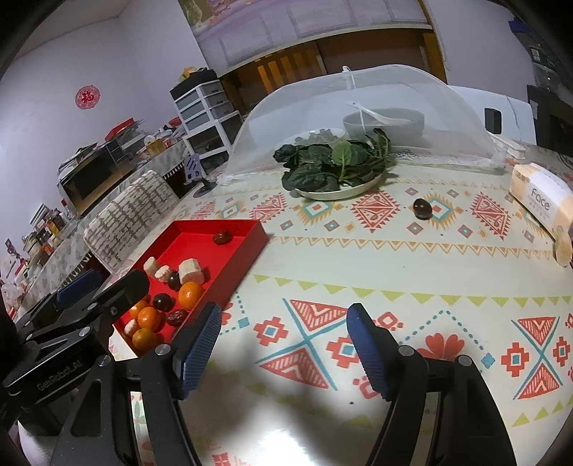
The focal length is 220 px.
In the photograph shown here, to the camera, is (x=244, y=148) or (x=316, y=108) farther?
(x=244, y=148)

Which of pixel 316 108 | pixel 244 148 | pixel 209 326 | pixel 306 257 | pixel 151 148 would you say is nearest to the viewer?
pixel 209 326

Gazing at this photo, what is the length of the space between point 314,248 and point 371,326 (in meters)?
0.191

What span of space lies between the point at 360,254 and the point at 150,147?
5.479 ft

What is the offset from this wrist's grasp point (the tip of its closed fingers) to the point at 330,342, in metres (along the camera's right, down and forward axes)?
(0.041, 0.048, 0.051)

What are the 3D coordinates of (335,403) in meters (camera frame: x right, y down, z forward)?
(0.041, 0.123, 0.138)

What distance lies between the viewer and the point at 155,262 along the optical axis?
1.098ft

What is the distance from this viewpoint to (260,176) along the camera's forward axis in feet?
1.725

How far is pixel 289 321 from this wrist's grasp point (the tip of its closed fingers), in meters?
0.091

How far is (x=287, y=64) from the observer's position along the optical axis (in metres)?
1.173

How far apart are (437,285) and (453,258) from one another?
44 millimetres

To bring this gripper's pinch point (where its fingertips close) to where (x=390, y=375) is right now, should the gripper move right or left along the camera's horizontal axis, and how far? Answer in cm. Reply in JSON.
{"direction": "right", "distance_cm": 3.8}

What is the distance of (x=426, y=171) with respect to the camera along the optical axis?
12.61 inches

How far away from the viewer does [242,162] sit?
21.63 inches

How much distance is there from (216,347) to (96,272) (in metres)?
0.151

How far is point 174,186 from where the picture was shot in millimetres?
1460

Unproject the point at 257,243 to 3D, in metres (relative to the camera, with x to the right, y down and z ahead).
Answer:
(-0.035, -0.006, 0.299)

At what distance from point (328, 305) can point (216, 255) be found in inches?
7.78

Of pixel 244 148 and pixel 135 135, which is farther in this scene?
pixel 135 135

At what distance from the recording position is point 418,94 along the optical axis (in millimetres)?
307

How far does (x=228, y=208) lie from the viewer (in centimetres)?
44.9

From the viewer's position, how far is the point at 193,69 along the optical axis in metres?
1.121

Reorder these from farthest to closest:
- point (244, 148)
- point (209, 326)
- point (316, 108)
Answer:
point (244, 148), point (316, 108), point (209, 326)

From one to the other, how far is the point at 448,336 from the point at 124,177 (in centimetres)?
165.5

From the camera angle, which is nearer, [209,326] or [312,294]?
[209,326]

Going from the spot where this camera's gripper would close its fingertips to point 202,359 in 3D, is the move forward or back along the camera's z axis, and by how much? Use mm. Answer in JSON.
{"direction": "back", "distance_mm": 46}

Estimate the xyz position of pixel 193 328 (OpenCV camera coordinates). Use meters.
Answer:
(-0.041, 0.037, 0.089)
